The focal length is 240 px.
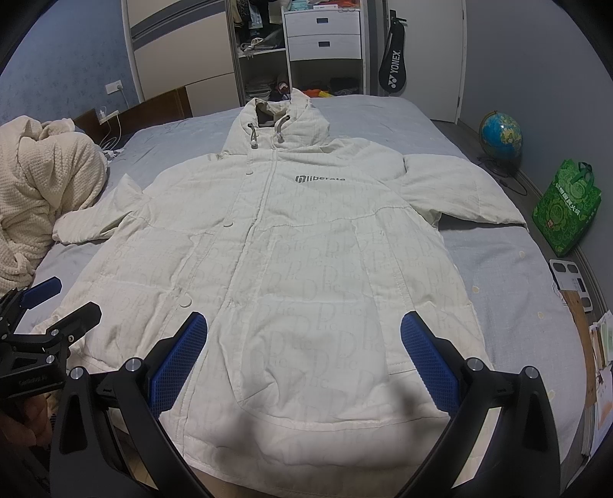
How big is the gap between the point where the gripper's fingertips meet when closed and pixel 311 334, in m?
0.065

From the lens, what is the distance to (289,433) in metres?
0.134

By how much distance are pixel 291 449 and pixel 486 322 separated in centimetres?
24.3

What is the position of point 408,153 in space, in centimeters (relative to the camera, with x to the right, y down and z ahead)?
(25.3, -23.7, 50.2)

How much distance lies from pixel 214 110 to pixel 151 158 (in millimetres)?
1049

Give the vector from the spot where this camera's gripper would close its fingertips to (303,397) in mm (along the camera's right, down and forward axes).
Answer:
(-2, 75, 24)

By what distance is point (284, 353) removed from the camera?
17.7cm

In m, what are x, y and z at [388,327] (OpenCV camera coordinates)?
(0.071, 0.065, 0.182)

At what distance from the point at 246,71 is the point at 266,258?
1.881m

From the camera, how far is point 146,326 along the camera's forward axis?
0.682 feet

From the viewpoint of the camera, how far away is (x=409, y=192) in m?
0.334

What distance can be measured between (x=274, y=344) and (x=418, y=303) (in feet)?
0.441

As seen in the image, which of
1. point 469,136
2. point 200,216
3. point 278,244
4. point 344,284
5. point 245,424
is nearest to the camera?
point 245,424

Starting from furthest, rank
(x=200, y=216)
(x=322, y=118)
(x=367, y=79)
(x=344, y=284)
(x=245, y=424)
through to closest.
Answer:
(x=367, y=79), (x=322, y=118), (x=200, y=216), (x=344, y=284), (x=245, y=424)

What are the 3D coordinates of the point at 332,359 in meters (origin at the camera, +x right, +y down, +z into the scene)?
(0.022, 0.084, 0.168)

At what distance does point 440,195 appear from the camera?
12.60 inches

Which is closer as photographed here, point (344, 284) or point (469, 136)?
point (344, 284)

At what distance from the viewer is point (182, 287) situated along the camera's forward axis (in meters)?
0.253

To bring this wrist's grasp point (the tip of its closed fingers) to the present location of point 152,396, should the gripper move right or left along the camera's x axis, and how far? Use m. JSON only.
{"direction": "left", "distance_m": 0.049}

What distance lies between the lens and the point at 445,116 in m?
1.750

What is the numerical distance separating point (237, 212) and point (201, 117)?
99.0 cm

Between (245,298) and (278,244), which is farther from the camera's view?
(278,244)

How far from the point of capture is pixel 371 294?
0.210m

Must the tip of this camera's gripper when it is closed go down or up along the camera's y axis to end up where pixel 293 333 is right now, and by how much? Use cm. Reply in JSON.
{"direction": "down", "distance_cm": 3.3}

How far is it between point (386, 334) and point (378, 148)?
404mm

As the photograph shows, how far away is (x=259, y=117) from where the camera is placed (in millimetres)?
572

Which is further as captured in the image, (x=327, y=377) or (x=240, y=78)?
(x=240, y=78)
